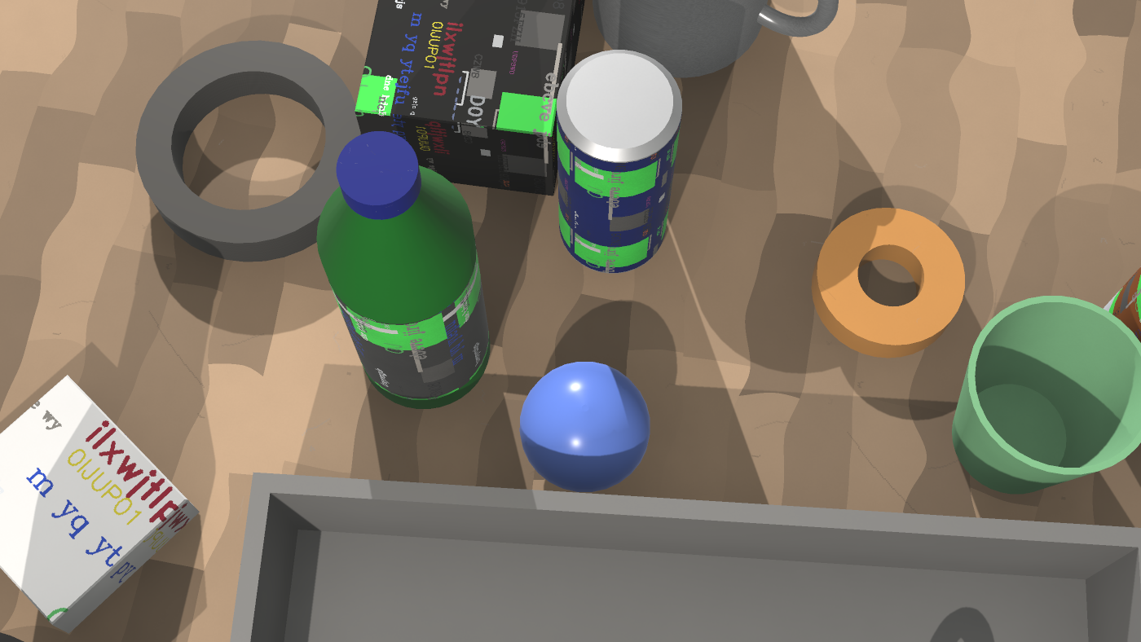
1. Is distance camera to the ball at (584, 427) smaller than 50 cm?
no
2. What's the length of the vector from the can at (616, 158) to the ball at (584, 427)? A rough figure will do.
12 cm
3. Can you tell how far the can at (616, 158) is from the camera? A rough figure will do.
66 cm
